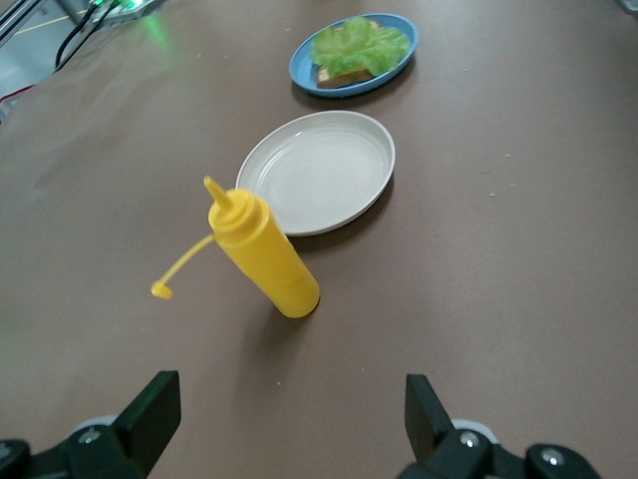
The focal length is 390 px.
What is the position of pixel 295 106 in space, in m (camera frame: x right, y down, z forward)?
(-0.040, -0.205, 0.585)

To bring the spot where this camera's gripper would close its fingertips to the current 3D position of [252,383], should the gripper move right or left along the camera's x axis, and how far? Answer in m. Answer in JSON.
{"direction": "left", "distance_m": 0.052}

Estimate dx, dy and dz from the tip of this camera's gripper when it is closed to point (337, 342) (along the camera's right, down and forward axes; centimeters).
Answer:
(2.5, 3.3, 19.0)

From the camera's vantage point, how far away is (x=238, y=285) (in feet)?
1.386

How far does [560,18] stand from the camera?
0.532m

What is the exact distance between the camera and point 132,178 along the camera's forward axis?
596mm

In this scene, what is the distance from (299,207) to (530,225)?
24.5 centimetres

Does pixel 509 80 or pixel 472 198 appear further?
pixel 509 80

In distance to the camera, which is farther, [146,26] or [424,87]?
[146,26]

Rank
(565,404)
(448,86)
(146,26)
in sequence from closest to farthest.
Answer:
1. (565,404)
2. (448,86)
3. (146,26)

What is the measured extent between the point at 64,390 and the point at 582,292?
51.4 cm

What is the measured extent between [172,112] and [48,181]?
0.245 m

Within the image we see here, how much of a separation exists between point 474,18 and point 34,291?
2.450 ft

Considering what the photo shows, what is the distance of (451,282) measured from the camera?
35.8 centimetres

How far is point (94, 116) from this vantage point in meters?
0.752

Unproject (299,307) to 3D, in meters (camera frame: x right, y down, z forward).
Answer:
(-0.021, 0.063, 0.363)

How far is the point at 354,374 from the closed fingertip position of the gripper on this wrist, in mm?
182

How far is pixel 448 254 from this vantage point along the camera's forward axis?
0.375 metres

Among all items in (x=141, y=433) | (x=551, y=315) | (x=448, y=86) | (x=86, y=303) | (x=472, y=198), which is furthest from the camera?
(x=448, y=86)

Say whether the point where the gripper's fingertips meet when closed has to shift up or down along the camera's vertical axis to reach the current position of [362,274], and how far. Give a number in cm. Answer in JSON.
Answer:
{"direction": "up", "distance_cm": 2.6}

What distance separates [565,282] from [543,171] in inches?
5.13

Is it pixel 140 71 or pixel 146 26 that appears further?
pixel 146 26

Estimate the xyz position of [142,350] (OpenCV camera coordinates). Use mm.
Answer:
(-192, 117, 409)

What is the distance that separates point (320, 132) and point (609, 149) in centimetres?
32.5

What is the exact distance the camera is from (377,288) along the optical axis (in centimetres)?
37.5

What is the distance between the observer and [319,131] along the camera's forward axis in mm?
514

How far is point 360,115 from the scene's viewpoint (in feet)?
1.596
